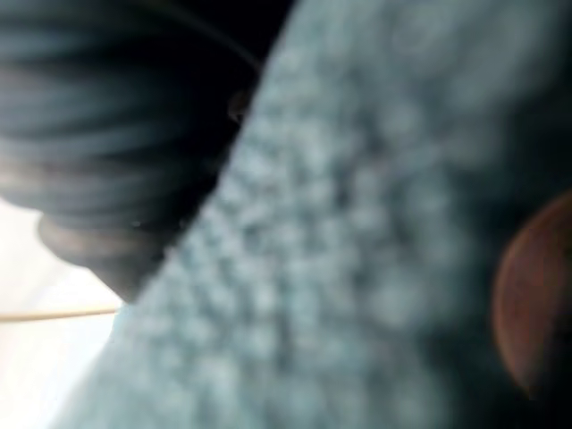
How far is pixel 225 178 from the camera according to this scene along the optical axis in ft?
0.24

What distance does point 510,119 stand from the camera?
0.214ft

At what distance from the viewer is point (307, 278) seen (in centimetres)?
7.9

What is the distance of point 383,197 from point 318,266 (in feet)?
0.09

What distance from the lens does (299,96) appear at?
0.09 metres

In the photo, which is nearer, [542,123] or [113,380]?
[542,123]

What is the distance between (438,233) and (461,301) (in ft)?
0.06

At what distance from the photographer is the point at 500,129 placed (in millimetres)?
66

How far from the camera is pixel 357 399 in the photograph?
0.220ft

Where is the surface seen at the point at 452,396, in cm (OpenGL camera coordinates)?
(4.0, -3.9, -6.2)

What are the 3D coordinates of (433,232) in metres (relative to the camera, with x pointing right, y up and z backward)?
(0.040, -0.002, -0.069)

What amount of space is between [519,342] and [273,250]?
6.5cm

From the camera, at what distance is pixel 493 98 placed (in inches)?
2.60

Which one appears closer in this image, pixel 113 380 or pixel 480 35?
pixel 480 35

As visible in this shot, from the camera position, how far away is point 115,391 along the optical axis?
96mm

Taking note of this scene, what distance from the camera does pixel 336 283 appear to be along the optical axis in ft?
0.25

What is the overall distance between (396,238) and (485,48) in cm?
5.1

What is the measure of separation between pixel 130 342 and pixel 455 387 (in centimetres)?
8.5

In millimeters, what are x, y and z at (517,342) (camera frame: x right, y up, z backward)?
(57, -27, -64)

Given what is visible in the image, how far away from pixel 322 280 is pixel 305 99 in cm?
5.9
